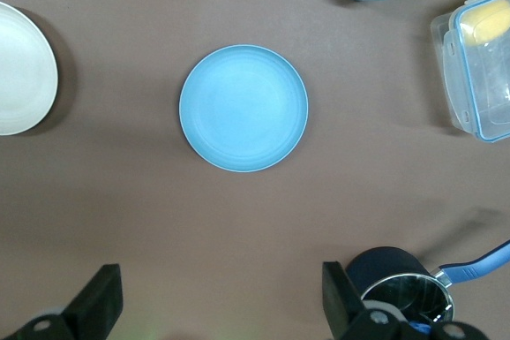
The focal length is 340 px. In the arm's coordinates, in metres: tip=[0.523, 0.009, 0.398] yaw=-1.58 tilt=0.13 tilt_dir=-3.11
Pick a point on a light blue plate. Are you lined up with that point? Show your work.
Light blue plate: pixel (243, 108)
Where the gripper would land: (234, 118)
Offset right in the picture: about 0.015 m
Offset up in the picture: about 0.017 m
Picture right, in the arm's axes = (cos(yaw), sin(yaw)) = (cos(-1.58), sin(-1.58)) = (-0.009, -1.000)
Picture up, in the arm's axes = (-sin(yaw), cos(yaw)) = (1.000, -0.009)
Move = offset right * picture right + offset up * picture up = 0.015 * (-0.009, -1.000) + 0.017 * (1.000, -0.009) = (0.017, -0.015) m
Target = tip + move = (0.523, 0.009) + (0.017, -0.015) = (0.540, -0.006) m
Length of the move = sqrt(0.017^2 + (-0.015)^2) = 0.023 m
Lined up (within 0.02 m)? 0.023 >= 0.02, so no
